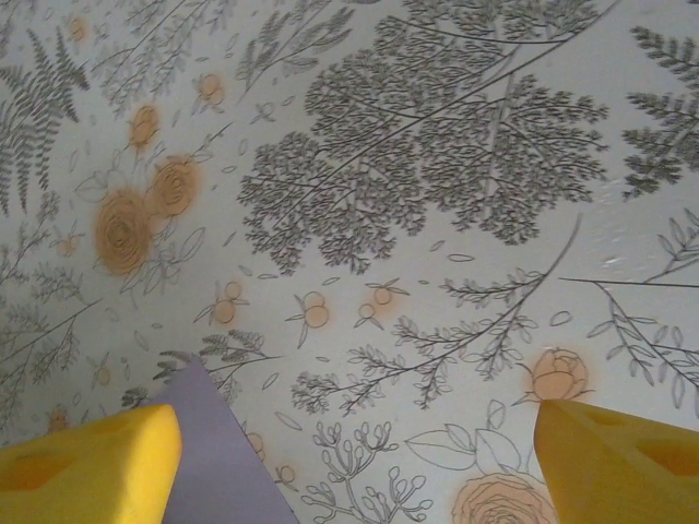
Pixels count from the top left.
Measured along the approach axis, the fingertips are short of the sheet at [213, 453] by 73 mm.
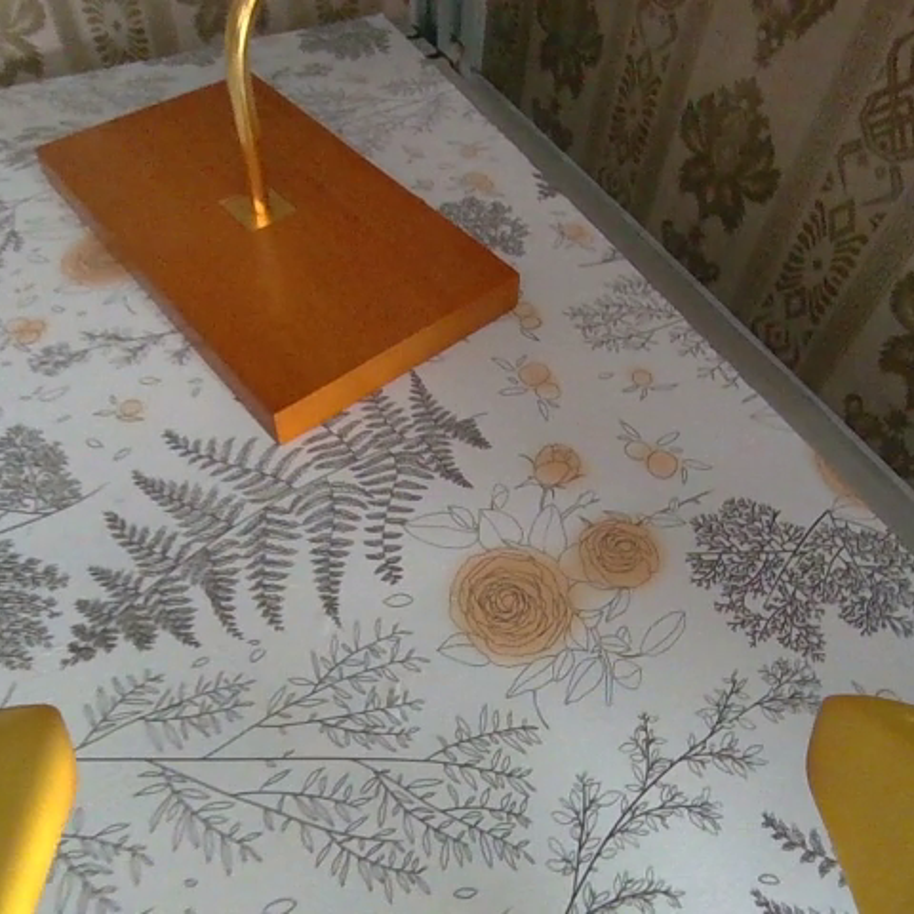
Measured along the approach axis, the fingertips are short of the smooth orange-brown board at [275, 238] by 256 mm.
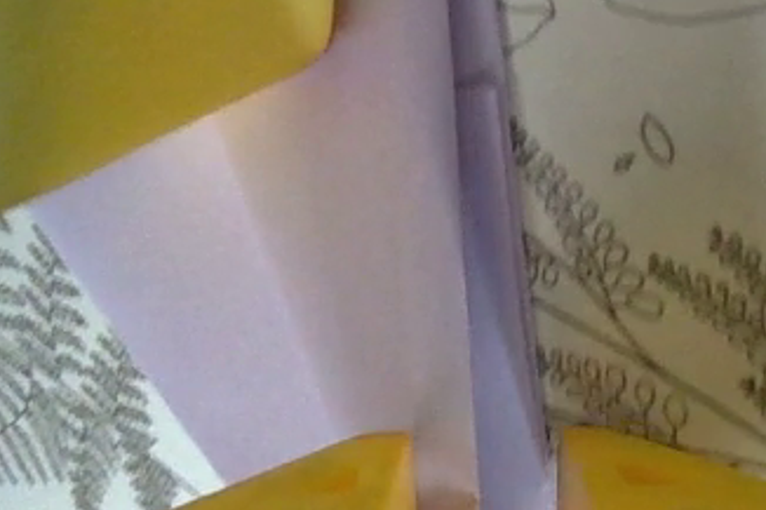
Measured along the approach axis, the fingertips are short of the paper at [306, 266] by 20 mm.
